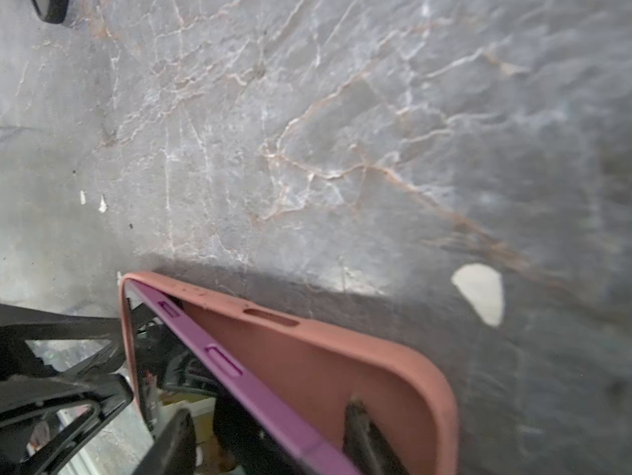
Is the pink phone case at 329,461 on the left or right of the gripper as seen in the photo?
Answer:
Right
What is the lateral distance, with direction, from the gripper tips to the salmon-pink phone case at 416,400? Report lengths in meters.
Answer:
Right by 0.036 m
